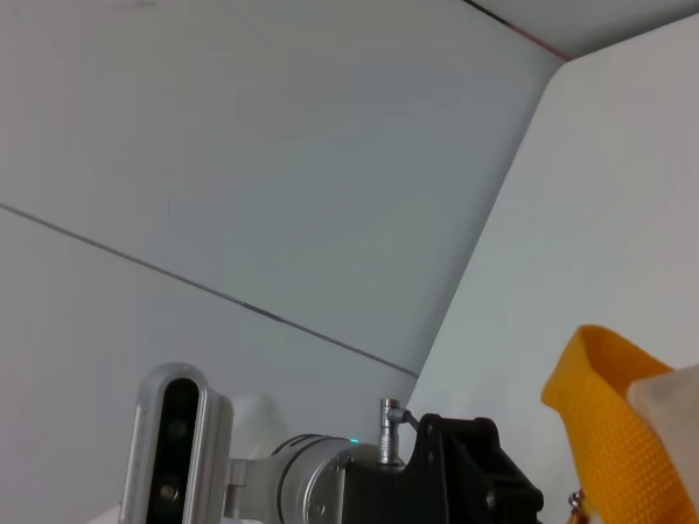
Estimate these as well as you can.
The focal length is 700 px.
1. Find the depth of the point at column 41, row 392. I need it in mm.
approximately 731 mm
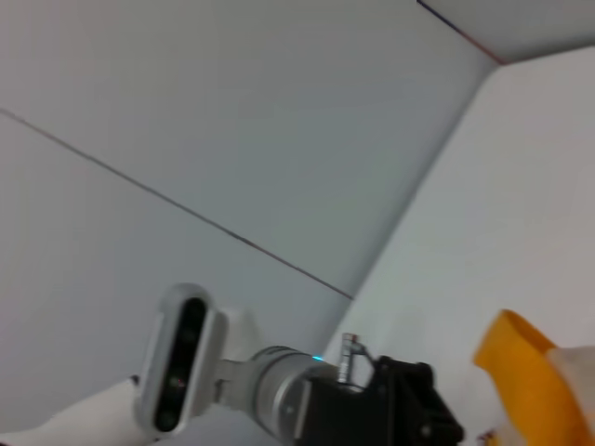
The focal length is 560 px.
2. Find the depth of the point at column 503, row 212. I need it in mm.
approximately 619 mm
